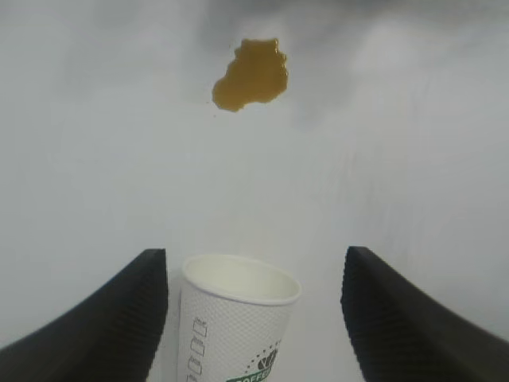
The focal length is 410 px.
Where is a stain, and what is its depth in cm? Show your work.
Pixel: (255, 77)
Edges: (225, 75), (287, 75)
Span in the image = 287 - 225 = 62 px
Physical span ≈ 5.2 cm
Distance = focal length × physical span / span in the image = 410 × 5.2 / 62 = 34.4 cm
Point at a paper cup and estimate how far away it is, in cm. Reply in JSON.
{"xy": [237, 298], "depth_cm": 25.9}
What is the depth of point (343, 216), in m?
0.347
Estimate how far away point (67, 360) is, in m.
0.066
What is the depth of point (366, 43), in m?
0.342
